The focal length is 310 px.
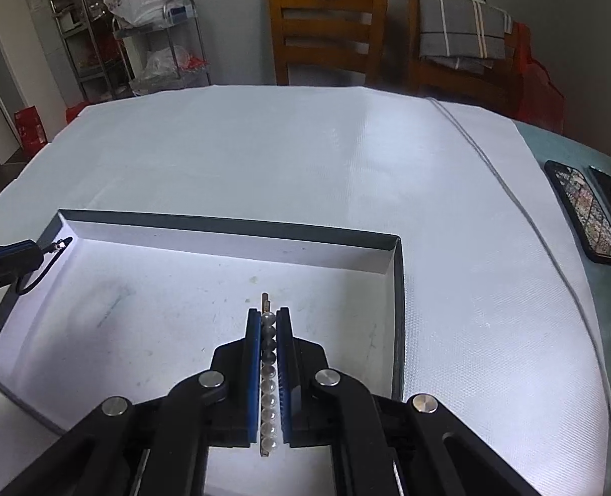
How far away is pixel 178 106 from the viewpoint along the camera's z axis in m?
0.418

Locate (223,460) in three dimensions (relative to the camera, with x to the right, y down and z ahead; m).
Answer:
(-0.043, 0.122, 0.142)

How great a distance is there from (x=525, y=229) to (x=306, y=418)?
0.943ft

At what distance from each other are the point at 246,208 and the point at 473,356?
22.0 cm

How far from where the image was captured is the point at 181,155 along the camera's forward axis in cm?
32.9

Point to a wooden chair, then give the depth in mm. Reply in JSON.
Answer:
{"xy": [324, 34], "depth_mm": 870}

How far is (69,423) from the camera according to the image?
142mm

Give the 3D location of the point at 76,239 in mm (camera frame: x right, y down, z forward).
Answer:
(-224, -8, 244)

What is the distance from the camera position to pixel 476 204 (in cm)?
26.9

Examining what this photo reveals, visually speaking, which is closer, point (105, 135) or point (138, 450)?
point (138, 450)

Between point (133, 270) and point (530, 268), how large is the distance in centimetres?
34.1

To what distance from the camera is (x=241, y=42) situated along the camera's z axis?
3.263ft

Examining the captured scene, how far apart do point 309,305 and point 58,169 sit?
41.6 centimetres

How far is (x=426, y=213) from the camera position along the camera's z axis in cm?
26.2

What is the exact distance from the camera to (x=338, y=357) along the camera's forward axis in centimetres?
18.4

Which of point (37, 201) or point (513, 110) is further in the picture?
point (513, 110)

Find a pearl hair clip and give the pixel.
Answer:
(267, 387)

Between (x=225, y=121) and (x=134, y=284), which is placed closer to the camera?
(x=134, y=284)

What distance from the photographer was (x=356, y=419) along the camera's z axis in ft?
0.215
